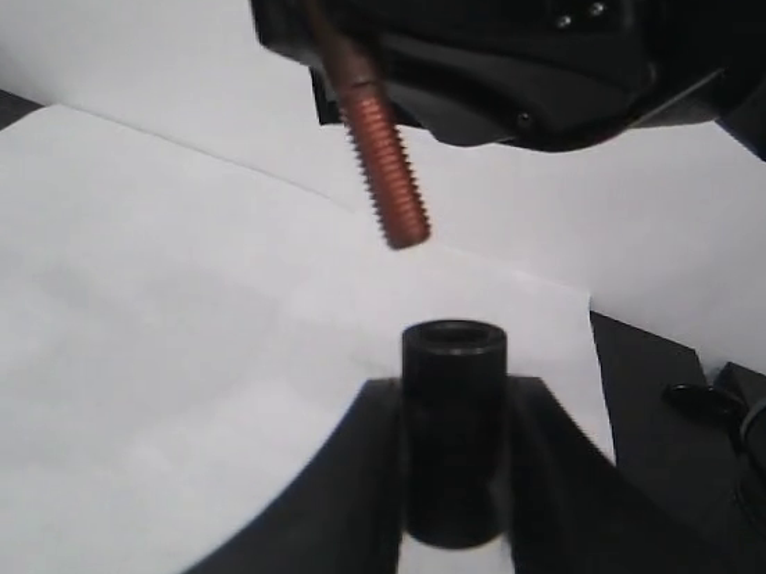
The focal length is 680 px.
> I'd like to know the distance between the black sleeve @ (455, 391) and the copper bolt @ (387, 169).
Best guess: 4.6 cm.
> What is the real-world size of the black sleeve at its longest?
I'd guess 3.5 cm.
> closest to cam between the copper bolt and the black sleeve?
The black sleeve, it seems.
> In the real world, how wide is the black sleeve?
My estimate is 1.5 cm.
